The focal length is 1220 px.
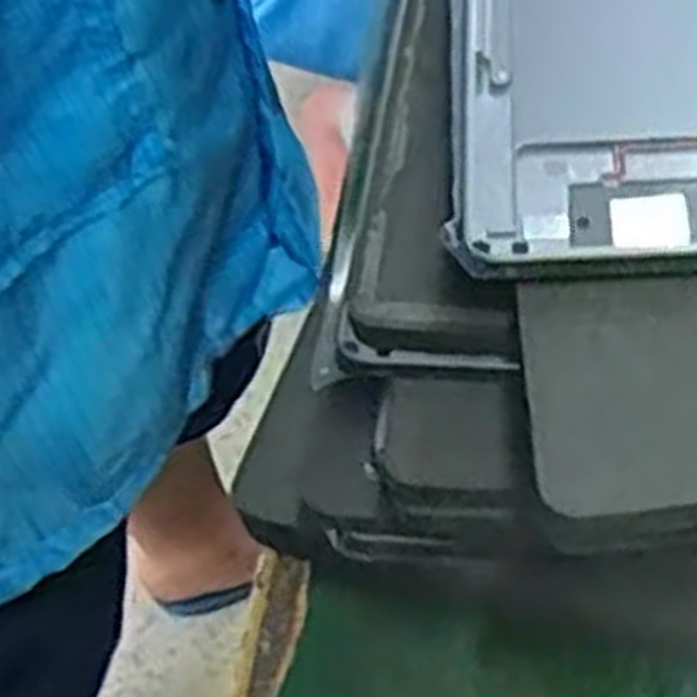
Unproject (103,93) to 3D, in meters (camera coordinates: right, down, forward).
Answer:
(-0.068, -0.072, 0.352)

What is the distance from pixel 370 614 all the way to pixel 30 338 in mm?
143

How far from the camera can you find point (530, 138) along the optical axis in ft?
0.921

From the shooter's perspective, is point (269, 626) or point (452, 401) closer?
point (452, 401)

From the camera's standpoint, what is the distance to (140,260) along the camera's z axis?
0.414 meters

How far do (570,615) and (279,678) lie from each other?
8.1 centimetres

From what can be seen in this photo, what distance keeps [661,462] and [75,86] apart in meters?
0.196

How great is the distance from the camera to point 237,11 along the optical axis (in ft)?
1.302

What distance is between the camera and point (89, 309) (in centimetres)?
41.6

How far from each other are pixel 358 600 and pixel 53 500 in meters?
0.161

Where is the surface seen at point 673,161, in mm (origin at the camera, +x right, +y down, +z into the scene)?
(74, -42, 270)

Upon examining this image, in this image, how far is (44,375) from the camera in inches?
16.84

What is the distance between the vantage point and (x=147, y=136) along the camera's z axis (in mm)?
374

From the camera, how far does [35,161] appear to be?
34.9 centimetres

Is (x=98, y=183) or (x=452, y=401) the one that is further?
(x=98, y=183)

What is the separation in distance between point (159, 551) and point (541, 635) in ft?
2.259

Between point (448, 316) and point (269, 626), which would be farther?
point (269, 626)

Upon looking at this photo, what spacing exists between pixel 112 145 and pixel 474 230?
5.70 inches

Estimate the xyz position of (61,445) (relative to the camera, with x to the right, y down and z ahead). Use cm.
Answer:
(-9.9, 3.3, 45.6)

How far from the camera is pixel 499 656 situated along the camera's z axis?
34.0 cm

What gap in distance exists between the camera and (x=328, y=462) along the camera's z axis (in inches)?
13.28
